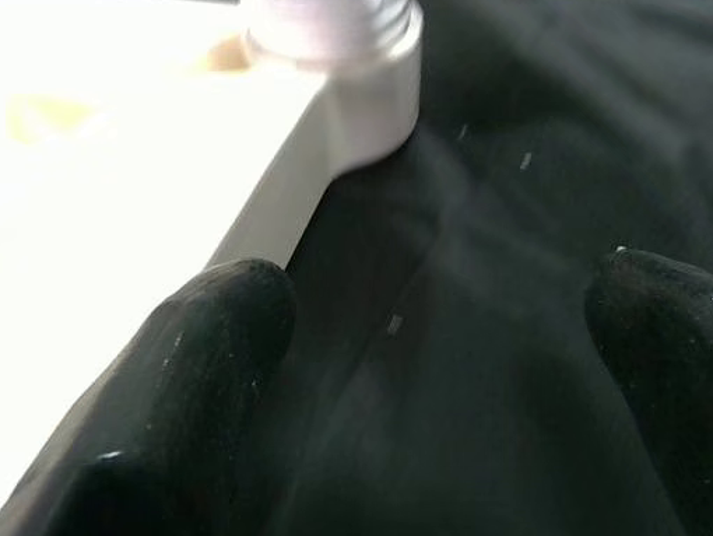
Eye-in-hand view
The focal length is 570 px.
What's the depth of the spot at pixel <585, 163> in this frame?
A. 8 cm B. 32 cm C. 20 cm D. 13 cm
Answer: C.
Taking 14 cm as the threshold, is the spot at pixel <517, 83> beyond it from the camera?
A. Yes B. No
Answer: A.
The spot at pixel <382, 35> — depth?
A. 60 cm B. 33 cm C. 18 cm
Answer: C.
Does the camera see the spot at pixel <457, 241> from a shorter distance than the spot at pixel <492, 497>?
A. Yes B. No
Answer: B.
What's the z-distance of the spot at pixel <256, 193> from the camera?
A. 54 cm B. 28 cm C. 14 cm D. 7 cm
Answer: C.
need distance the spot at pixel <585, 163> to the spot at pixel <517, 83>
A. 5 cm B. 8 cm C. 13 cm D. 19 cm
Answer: A.
